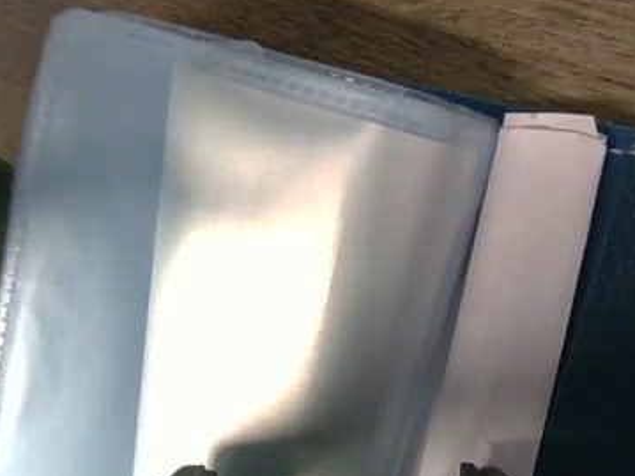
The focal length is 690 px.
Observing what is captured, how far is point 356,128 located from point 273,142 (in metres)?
0.011

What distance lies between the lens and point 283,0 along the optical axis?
112mm

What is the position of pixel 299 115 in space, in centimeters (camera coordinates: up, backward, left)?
(1.5, -8.8, 0.2)

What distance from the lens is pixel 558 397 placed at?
0.088m

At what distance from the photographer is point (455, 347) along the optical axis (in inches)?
3.61

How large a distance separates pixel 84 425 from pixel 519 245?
73 mm

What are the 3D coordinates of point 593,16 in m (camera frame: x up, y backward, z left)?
(0.029, -0.089, -0.036)

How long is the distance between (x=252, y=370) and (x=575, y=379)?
4.2 cm

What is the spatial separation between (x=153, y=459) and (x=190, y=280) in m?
0.029

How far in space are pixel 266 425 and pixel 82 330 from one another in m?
0.035

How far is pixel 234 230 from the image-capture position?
0.306 ft

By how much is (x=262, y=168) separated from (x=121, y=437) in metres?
0.049

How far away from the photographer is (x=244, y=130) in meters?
0.091

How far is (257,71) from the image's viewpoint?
0.297 ft

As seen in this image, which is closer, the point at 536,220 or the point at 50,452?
the point at 536,220

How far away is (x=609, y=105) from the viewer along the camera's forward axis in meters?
0.088

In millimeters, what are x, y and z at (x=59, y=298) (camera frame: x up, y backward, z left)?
(-10, -109, 41)

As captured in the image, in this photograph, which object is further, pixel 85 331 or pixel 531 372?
pixel 85 331

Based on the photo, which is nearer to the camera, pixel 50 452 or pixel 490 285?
pixel 490 285

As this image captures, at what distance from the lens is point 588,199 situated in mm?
84

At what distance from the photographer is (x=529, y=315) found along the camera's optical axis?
8.7 cm
